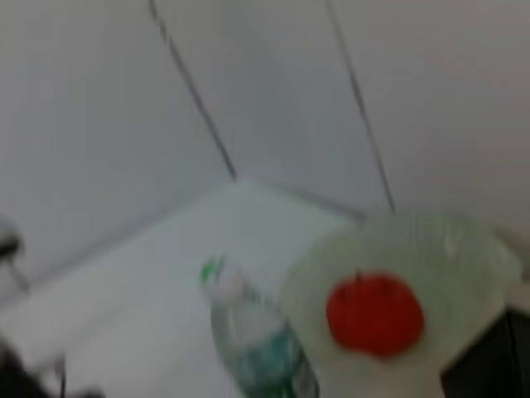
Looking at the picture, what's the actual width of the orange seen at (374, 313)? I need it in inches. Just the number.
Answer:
3.3
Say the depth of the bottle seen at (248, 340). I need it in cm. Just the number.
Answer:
36.2
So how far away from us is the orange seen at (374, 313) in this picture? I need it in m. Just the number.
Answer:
0.432
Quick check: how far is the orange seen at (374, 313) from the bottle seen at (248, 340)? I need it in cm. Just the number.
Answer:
12.7
